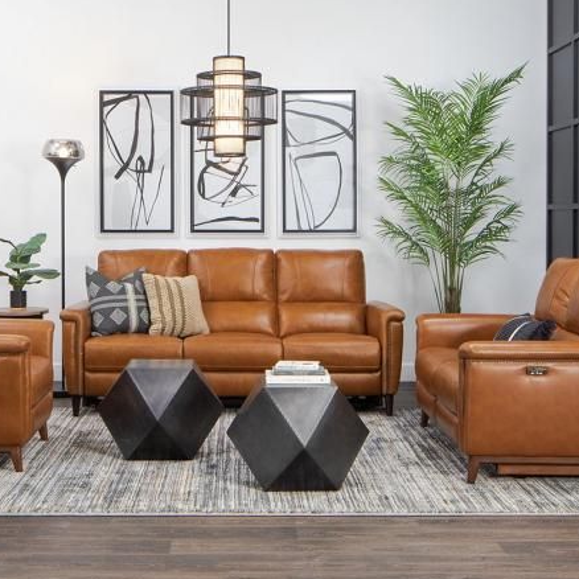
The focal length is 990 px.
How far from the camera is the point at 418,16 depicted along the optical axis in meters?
6.97

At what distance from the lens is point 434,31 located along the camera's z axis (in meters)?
6.98

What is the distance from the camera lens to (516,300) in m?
7.15

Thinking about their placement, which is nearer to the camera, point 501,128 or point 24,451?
point 24,451

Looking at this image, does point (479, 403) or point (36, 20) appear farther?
point (36, 20)

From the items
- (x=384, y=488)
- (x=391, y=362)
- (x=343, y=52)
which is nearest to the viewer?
(x=384, y=488)

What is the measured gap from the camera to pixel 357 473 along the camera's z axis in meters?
4.52

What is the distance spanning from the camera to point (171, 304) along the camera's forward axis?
236 inches

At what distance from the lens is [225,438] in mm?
5211

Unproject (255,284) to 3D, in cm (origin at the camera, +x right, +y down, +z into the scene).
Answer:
(-22, -3, 645)

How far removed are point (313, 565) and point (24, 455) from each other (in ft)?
6.44

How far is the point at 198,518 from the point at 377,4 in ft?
14.3

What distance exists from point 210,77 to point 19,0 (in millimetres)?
2536

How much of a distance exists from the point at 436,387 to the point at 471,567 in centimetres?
168

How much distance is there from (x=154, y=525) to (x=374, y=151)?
389 centimetres

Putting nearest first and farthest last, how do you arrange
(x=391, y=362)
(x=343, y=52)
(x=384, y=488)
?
(x=384, y=488) → (x=391, y=362) → (x=343, y=52)

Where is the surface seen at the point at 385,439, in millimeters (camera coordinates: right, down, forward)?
(503, 789, 5253)

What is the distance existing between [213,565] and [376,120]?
4.29 m

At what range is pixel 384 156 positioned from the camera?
7.00 metres

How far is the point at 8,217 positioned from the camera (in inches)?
272

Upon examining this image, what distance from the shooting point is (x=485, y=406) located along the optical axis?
430 cm

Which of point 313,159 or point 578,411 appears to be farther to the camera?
point 313,159

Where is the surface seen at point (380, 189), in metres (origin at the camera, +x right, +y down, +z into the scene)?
(0.64, -0.71, 6.99)
